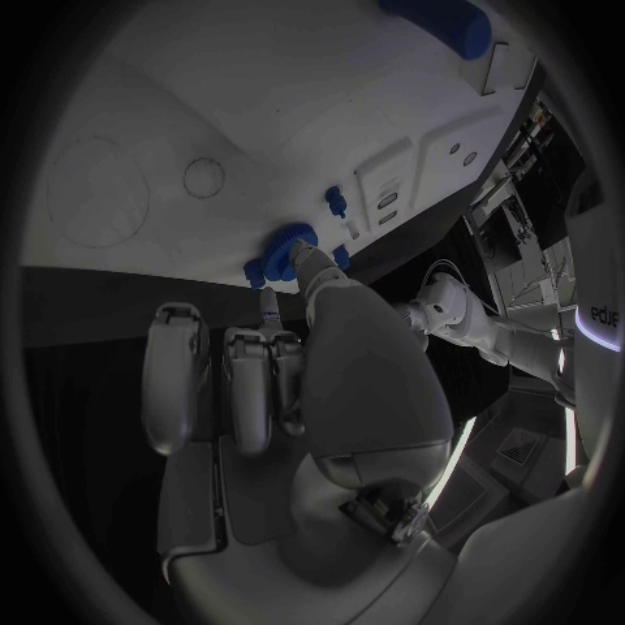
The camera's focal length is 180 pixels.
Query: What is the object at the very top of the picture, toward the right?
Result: A blue, rounded cylindrical object
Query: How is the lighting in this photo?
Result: Dim, with dark edges
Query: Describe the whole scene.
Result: A grey robotic hand reaches toward a white work surface and touches a round, ridged blue part near its edge. A few other blue pieces sit nearby, and circles are marked on the surface. Another robot arm and a cluttered room are visible on the right.
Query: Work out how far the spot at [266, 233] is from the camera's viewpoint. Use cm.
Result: It's about 14.3 cm away.
